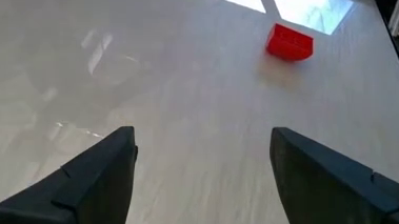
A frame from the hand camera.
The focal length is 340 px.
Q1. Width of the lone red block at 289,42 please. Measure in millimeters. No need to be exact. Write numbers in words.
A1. fifty-one millimetres

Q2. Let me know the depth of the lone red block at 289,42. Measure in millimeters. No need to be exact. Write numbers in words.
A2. three hundred seventy-eight millimetres

